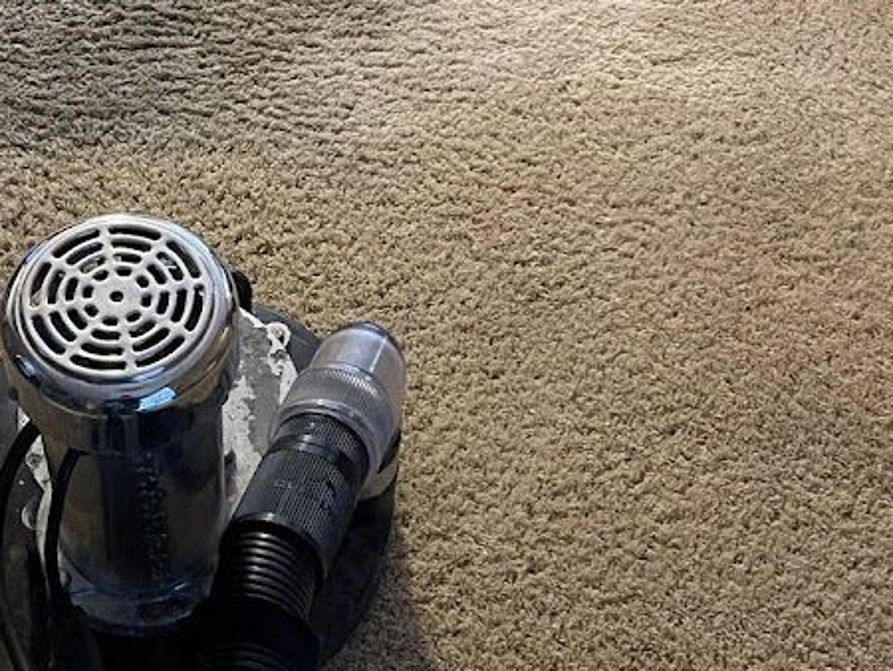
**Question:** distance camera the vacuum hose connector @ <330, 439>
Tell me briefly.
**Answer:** Roughly 156 cm from the viewpoint.

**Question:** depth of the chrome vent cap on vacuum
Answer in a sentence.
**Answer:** The chrome vent cap on vacuum sits about 137 cm away.

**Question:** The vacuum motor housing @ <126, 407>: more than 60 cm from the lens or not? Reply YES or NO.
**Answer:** YES.

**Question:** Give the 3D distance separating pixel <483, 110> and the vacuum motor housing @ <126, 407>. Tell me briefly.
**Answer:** Straight line: 83 cm.

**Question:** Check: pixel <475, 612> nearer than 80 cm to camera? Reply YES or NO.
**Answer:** NO.

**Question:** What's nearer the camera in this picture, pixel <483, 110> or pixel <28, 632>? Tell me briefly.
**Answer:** pixel <28, 632>

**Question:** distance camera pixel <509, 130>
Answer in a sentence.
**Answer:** Its depth is about 205 cm.

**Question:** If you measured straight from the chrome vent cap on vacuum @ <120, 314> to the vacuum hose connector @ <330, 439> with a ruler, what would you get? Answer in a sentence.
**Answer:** The distance is about 27 cm.

